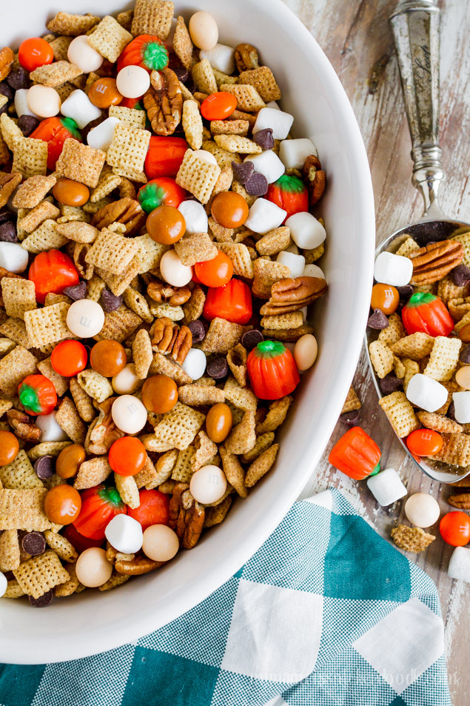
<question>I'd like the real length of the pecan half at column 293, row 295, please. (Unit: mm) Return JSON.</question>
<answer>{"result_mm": 27}</answer>
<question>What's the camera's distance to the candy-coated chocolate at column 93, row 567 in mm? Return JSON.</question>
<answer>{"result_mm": 319}</answer>
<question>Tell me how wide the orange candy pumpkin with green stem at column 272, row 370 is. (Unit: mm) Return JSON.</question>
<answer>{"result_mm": 18}</answer>
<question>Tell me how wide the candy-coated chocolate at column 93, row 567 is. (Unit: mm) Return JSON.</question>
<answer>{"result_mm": 14}</answer>
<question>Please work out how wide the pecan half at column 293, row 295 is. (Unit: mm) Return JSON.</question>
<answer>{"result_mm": 12}</answer>
